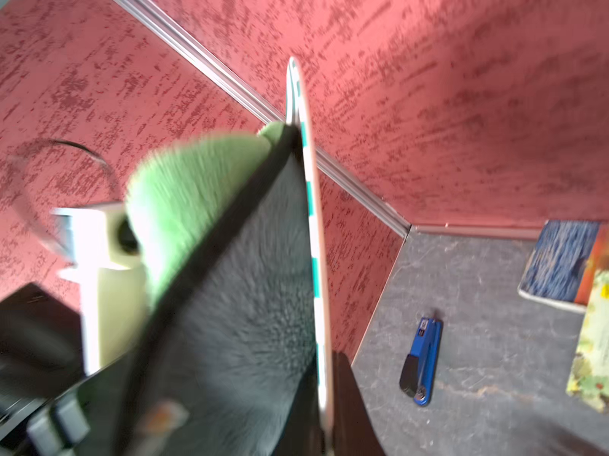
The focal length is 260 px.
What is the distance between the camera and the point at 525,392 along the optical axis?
37.0 centimetres

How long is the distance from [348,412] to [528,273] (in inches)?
20.54

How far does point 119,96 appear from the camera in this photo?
1.748ft

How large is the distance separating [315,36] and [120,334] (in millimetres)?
407

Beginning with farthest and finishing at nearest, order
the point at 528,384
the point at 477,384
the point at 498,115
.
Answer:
the point at 477,384 → the point at 528,384 → the point at 498,115

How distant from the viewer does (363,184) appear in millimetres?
721

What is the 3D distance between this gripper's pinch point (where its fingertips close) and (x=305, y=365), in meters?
0.008

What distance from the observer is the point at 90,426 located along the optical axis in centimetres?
12.1

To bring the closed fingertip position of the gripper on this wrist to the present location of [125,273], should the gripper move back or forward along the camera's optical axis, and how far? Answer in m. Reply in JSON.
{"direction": "forward", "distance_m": 0.053}

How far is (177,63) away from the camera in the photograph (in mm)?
567

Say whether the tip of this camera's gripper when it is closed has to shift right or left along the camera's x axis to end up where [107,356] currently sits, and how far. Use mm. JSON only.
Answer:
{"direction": "left", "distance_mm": 111}

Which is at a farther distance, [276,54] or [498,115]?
[276,54]

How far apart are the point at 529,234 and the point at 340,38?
1.592 ft

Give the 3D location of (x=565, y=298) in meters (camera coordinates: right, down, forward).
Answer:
(0.404, 0.102, 0.366)

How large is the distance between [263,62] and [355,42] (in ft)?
0.71

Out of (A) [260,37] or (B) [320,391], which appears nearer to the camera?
(B) [320,391]

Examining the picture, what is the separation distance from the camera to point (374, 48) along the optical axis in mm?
336

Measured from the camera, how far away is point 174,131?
57.0cm

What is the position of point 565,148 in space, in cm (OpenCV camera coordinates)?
(34.5, -9.8, 31.1)

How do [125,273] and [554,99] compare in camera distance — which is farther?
[554,99]

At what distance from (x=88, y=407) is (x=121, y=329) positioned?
0.04m

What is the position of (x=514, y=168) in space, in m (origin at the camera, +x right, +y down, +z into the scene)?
(0.337, -0.089, 0.385)

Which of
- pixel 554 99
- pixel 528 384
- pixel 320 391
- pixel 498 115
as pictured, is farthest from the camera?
pixel 528 384

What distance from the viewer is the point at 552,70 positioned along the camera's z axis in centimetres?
24.5

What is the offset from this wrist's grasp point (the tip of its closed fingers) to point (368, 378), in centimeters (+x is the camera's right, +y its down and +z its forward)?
(15.1, 29.6, 52.8)

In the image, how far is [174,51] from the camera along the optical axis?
56.4cm

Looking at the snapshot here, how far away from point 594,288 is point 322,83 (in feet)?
1.67
